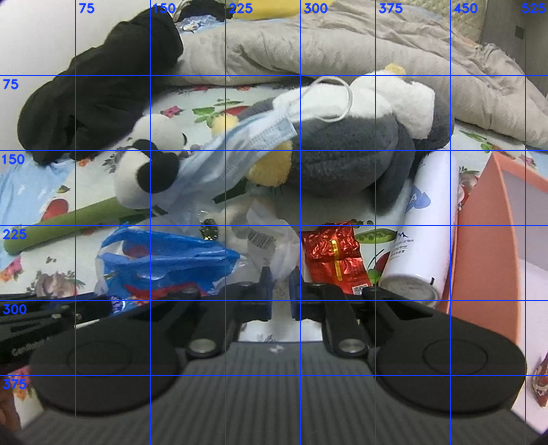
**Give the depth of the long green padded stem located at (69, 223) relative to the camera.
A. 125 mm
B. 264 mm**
B

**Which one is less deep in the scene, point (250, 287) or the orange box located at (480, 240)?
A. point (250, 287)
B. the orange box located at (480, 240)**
A

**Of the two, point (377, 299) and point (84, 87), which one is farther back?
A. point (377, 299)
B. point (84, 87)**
B

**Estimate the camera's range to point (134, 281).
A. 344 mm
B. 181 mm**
B

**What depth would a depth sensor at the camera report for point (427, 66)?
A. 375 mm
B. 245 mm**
A

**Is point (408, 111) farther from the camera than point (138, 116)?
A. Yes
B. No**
B

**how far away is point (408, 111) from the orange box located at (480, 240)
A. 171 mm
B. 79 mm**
A

